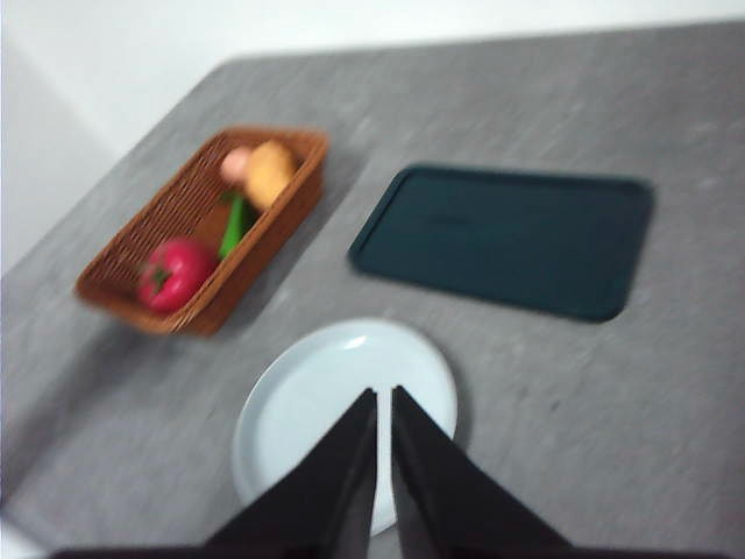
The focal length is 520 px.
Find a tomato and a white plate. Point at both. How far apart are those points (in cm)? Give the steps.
Tomato: pixel (177, 268), depth: about 52.1 cm
White plate: pixel (306, 389), depth: about 45.7 cm
Difference in the image plane: about 17.3 cm
Depth difference = 52.1 - 45.7 = 6.4 cm
Distance = sqrt(difference in the image plane^2 + depth difference^2) = sqrt(17.3^2 + 6.4^2) = 18.4 cm
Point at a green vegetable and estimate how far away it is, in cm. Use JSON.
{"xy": [245, 216], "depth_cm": 59.9}
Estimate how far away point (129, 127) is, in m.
1.268
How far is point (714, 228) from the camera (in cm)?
43.4
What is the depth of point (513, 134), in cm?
58.7
